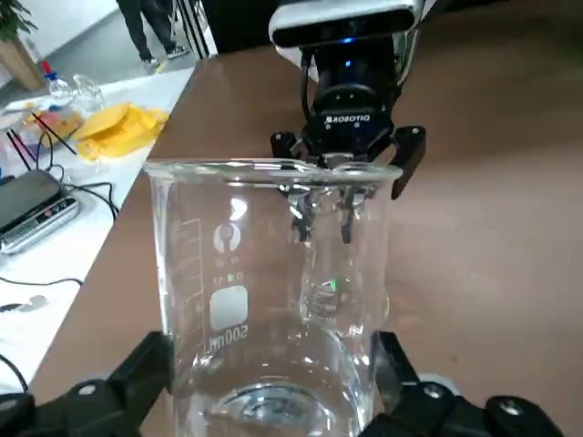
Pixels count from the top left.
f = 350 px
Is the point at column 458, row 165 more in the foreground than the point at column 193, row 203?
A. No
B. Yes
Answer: A
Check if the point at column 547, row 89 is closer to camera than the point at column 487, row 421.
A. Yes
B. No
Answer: B
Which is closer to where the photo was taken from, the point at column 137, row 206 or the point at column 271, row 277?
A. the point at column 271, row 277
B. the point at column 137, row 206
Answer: A
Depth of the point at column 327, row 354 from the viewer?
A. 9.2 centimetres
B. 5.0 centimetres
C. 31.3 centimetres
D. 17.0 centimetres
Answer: D
